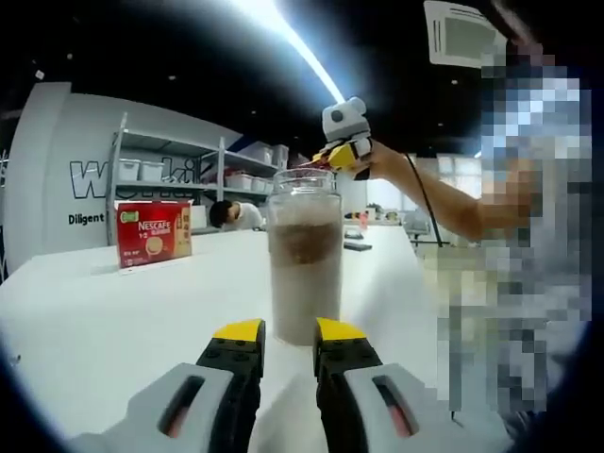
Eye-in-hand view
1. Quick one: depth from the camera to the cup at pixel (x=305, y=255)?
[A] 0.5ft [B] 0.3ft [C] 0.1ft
[A]
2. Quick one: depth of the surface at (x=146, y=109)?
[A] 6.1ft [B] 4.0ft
[A]
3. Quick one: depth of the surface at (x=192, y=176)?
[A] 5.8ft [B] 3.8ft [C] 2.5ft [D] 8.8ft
[D]
